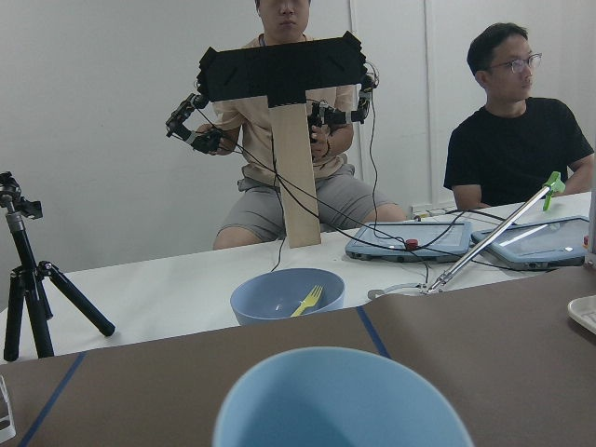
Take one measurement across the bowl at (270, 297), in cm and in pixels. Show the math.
Physical span ≈ 19.5 cm
Edge pixels: (231, 302), (344, 283)
Apparent span = √((344 − 231)² + (302 − 283)²) = 115 px
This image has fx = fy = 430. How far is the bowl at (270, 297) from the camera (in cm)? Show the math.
Depth = focal length × physical span / apparent span = 430 × 19.5 / 115 = 72.9 cm
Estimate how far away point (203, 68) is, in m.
1.085
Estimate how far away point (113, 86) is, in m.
2.211
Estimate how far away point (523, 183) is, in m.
1.509
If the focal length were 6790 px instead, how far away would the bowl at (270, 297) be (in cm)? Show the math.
Depth = focal length × physical span / apparent span = 6790 × 19.5 / 115 = 1151.3 cm
